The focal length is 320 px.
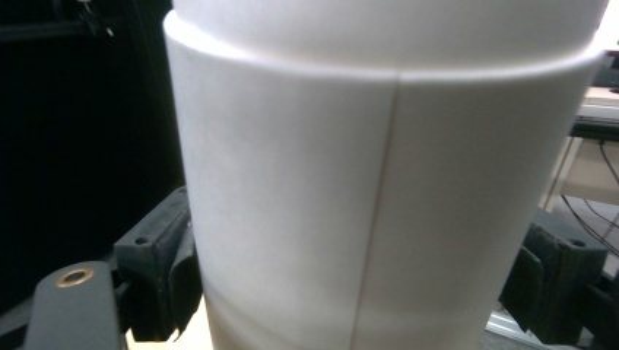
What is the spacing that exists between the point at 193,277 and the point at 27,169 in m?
1.112

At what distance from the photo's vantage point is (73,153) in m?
0.991

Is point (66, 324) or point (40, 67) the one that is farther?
point (40, 67)

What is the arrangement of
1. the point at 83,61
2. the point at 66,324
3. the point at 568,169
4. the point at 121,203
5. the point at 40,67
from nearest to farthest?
the point at 66,324, the point at 40,67, the point at 83,61, the point at 121,203, the point at 568,169

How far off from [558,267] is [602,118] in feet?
3.945

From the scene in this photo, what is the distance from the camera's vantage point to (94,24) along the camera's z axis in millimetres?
953

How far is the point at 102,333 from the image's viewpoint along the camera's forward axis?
5.0cm

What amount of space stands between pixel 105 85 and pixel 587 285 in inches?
49.70

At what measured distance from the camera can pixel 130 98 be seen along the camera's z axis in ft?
3.641

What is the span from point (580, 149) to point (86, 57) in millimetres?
1793

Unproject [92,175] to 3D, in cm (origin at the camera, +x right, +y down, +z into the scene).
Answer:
(-72.4, 0.3, 105.5)

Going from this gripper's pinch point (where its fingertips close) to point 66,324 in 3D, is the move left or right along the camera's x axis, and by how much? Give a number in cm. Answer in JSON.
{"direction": "left", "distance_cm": 4.9}

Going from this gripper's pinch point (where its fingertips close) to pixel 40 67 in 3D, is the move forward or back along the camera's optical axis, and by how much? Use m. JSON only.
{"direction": "forward", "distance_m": 0.768}

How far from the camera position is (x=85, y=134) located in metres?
1.016

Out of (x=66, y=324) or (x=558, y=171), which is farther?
(x=558, y=171)

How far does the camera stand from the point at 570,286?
0.066m

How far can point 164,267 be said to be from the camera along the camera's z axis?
0.221 ft

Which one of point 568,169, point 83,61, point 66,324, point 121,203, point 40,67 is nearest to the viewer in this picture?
point 66,324

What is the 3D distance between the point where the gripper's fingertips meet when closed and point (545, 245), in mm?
62

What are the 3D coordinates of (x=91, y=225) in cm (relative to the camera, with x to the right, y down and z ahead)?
(-73.8, 17.1, 106.9)

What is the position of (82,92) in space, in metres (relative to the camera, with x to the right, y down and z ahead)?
(-0.710, -0.258, 0.987)

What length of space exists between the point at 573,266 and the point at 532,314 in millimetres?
16

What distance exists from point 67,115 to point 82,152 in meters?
0.120

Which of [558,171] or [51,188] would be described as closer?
[51,188]

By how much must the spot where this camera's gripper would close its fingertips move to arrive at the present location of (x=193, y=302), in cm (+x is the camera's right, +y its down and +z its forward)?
(-3.6, 2.3, -3.9)

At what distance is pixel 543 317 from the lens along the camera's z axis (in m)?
0.070

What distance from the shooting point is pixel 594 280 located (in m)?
0.066
